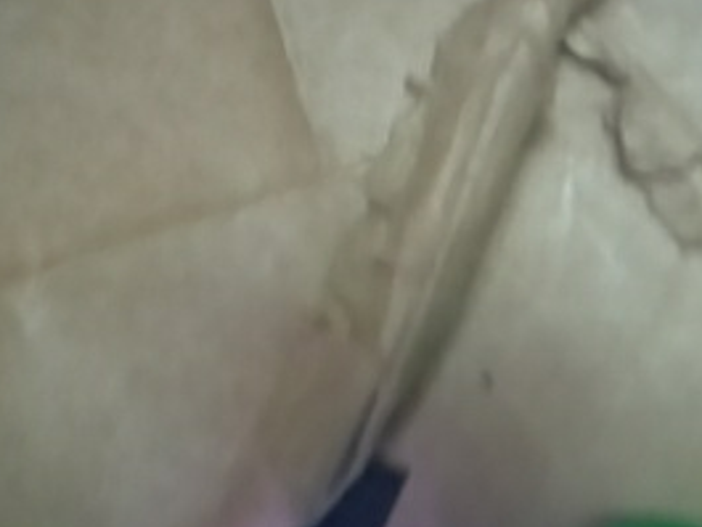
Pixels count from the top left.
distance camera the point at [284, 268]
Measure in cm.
6.2
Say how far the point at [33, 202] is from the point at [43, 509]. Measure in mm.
22
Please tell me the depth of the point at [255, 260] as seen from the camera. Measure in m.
0.062
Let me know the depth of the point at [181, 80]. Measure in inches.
2.6
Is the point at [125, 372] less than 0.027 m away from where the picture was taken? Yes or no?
No.
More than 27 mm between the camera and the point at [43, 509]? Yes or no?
Yes.
